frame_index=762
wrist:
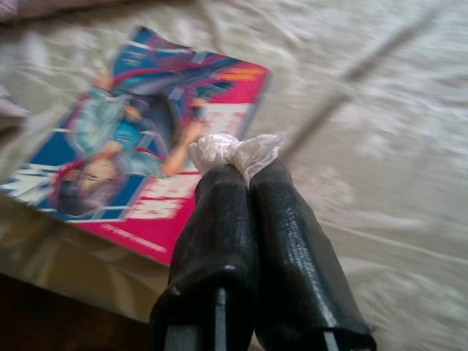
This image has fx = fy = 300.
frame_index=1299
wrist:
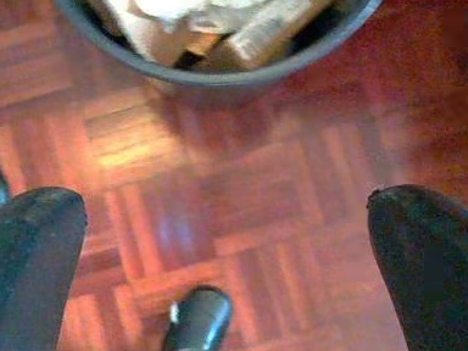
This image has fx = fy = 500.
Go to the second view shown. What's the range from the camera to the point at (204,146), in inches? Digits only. 25.4
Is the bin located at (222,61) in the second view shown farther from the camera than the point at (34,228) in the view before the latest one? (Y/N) Y.
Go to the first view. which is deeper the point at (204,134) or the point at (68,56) point at (68,56)
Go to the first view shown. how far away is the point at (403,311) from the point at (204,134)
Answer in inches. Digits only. 7.6
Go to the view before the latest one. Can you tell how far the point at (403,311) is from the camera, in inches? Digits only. 7.7
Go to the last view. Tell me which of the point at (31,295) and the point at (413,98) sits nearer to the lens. point at (31,295)
